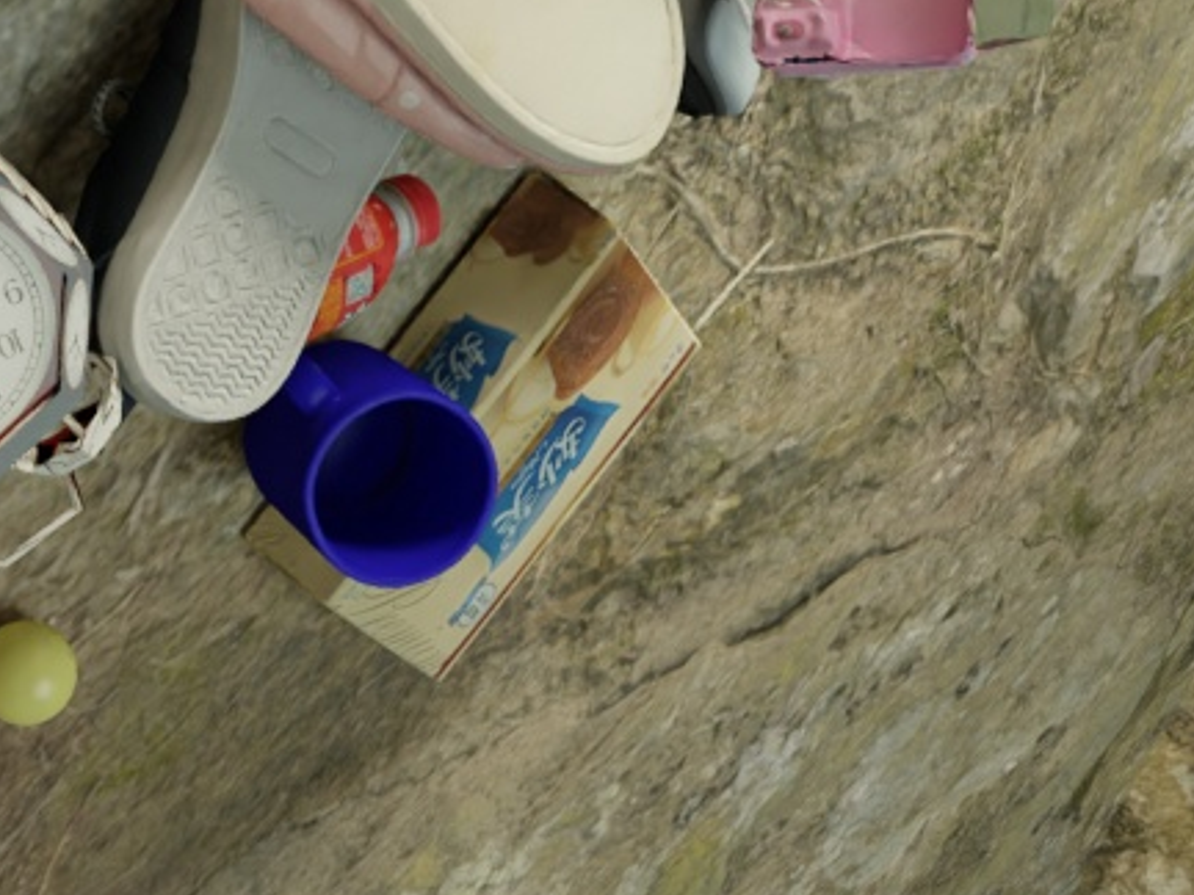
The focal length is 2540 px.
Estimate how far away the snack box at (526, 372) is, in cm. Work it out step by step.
Opposite edges: (624, 242), (336, 614)
Physical size: about 21.2 cm
Size in the image = sqrt((624 - 336)^2 + (614 - 242)^2) = 470 px
Distance = focal length * physical size / size in the image = 2540 * 21.2 / 470 = 114.6 cm
